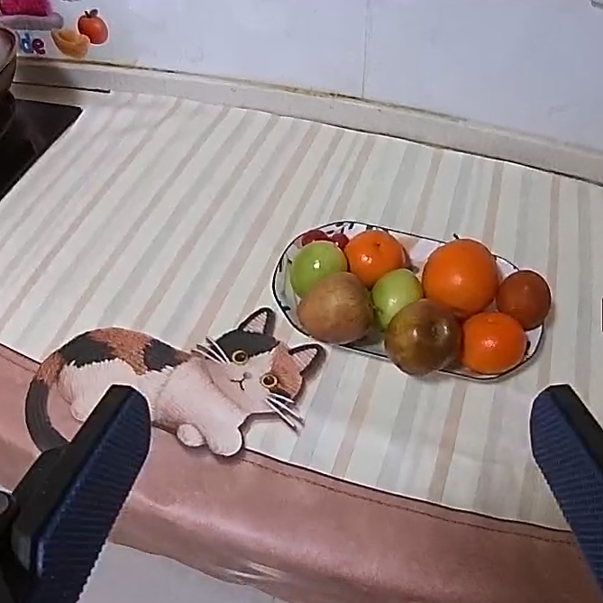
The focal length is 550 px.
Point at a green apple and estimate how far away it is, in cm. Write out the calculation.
Position in the image: (316, 267)
Edges: (287, 281), (339, 249)
Span in the image = sqrt((339 - 287)^2 + (281 - 249)^2) = 61 px
Actual span: about 6.1 cm
Depth = focal length * actual span / span in the image = 550 * 6.1 / 61 = 55.0 cm
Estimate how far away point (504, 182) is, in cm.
72.2
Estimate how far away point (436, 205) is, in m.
0.69
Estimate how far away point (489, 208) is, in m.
0.69
